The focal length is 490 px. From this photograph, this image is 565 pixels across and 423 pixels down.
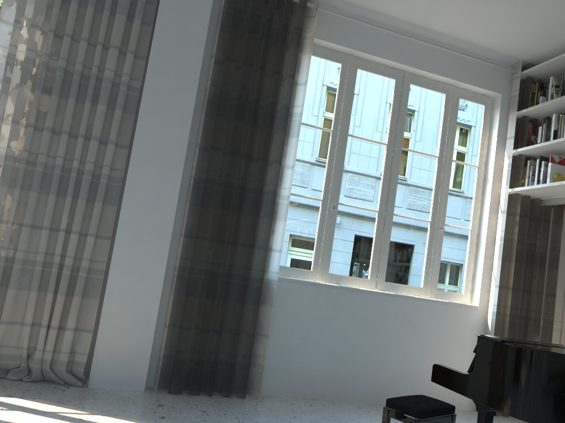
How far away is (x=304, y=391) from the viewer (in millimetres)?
3879

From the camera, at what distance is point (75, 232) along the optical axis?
3.32 metres

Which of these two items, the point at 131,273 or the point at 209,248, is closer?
the point at 131,273

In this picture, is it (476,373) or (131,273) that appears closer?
(476,373)

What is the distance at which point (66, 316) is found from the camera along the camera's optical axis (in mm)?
3303

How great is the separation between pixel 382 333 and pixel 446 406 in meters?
1.29

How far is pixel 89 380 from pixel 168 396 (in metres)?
0.54

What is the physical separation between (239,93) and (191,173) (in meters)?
0.71

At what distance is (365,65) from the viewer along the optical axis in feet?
14.1

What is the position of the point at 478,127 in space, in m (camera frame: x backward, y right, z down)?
(-4.64, 1.86, -0.86)

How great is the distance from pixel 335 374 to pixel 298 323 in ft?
1.74

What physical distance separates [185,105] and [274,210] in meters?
1.02

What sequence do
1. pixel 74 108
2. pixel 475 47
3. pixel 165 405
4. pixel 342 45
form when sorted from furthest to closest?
pixel 475 47 → pixel 342 45 → pixel 74 108 → pixel 165 405

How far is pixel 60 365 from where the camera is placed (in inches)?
127

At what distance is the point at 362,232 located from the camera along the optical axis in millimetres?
4220

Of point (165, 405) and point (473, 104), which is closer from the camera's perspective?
point (165, 405)

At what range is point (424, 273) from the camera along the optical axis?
4378 mm

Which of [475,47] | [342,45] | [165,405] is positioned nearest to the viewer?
[165,405]

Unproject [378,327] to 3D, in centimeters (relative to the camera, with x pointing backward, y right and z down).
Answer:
(-410, 80, 93)

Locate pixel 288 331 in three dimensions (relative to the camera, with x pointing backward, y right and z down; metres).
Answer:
(-3.87, 0.05, 0.90)

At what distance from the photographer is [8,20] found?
335cm

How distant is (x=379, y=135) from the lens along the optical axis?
432 cm

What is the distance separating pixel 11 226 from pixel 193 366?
61.1 inches
